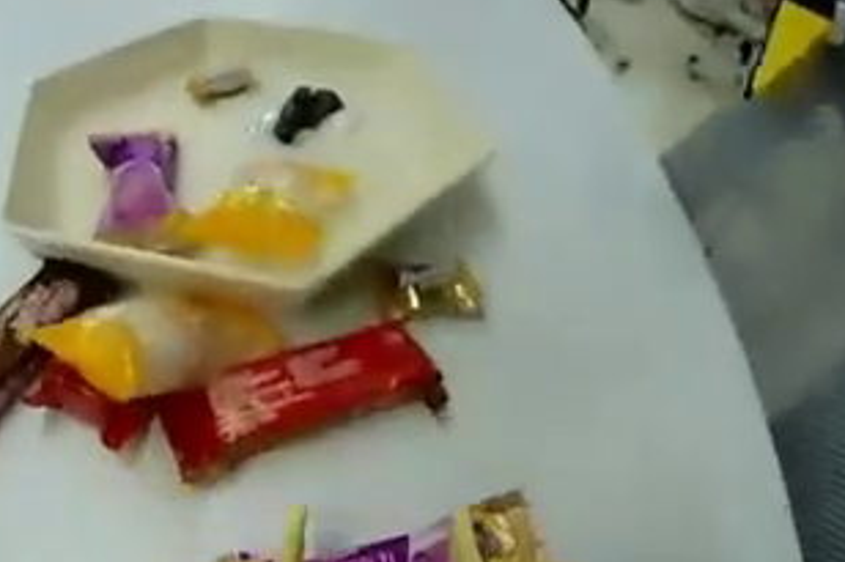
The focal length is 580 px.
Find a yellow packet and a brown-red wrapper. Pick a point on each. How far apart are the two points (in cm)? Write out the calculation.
Yellow packet: at (267, 217), depth ≈ 19.3 cm
Brown-red wrapper: at (275, 398), depth ≈ 17.0 cm
Difference in the image plane ≈ 5.9 cm
Depth difference = 19.3 − 17.0 = 2.3 cm
Distance = √(difference in the image plane² + depth difference²) = √(5.9² + 2.3²) = 6.3 cm
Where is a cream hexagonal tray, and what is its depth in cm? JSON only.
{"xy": [401, 135], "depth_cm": 27.6}
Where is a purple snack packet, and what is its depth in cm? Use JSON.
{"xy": [141, 163], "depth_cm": 21.0}
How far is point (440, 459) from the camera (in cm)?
17.9
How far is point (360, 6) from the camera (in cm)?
41.7
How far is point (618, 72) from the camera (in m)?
2.269
